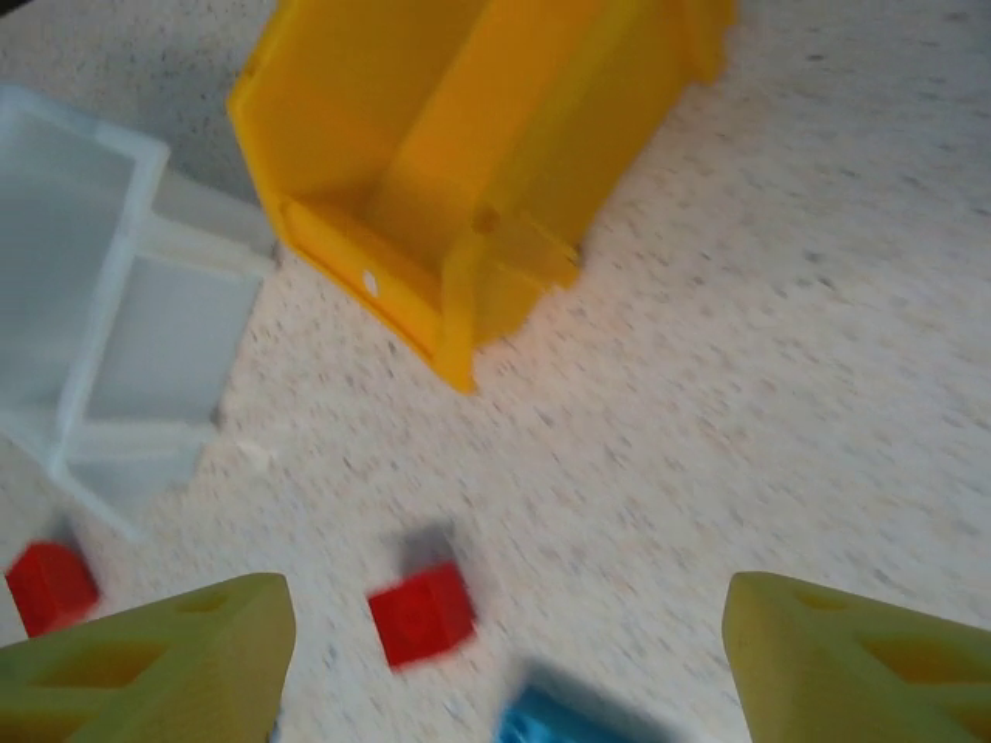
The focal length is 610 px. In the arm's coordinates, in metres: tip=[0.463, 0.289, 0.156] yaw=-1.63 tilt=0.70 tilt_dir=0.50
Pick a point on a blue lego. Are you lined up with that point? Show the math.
Blue lego: pixel (534, 719)
Spot straight below the gripper: (661, 513)
Offset right in the picture ≈ -0.045 m
Offset up in the picture ≈ -0.073 m
Picture right, in the arm's axes = (cos(yaw), sin(yaw)) = (cos(-1.63), sin(-1.63)) = (-0.059, -0.998)
Picture up, in the arm's axes = (-sin(yaw), cos(yaw)) = (0.998, -0.059)
Move = offset right · picture right + offset up · picture up = -0.045 · (-0.059, -0.998) + (-0.073) · (0.998, -0.059) = (-0.070, 0.049) m
New position = tip + move = (0.463, 0.289) + (-0.070, 0.049) = (0.393, 0.338) m
Distance to move = √((-0.070)² + 0.049²) = 0.085 m
Lined up (within 0.02 m)? 0.085 ≥ 0.02, so no
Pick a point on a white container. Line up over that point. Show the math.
White container: pixel (135, 267)
Spot straight below the gripper: (661, 513)
Offset right in the picture ≈ -0.203 m
Offset up in the picture ≈ 0.101 m
Picture right, in the arm's axes = (cos(yaw), sin(yaw)) = (cos(-1.63), sin(-1.63)) = (-0.059, -0.998)
Picture up, in the arm's axes = (-sin(yaw), cos(yaw)) = (0.998, -0.059)
Move = offset right · picture right + offset up · picture up = -0.203 · (-0.059, -0.998) + 0.101 · (0.998, -0.059) = (0.113, 0.197) m
New position = tip + move = (0.463, 0.289) + (0.113, 0.197) = (0.576, 0.486) m
Distance to move = √(0.113² + 0.197²) = 0.227 m
Lined up before the move (within 0.02 m)? 0.227 ≥ 0.02, so no
